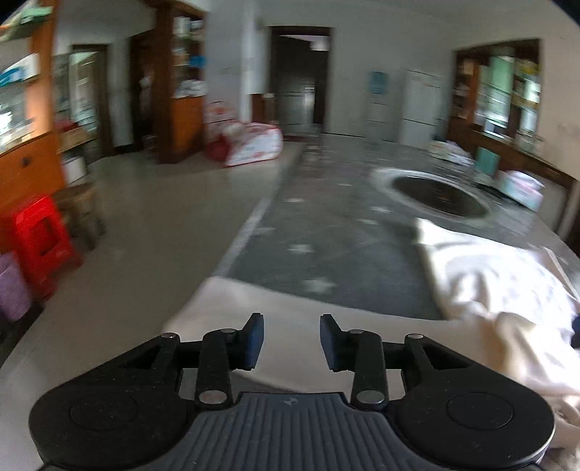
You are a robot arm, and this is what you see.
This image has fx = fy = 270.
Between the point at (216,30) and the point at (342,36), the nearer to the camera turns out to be the point at (216,30).
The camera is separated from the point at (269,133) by 2.75 m.
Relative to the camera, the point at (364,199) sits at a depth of 0.44 m.
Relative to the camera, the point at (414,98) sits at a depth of 3.17 m.
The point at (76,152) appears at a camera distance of 2.50 m.
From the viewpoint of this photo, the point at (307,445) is 0.05 m away.
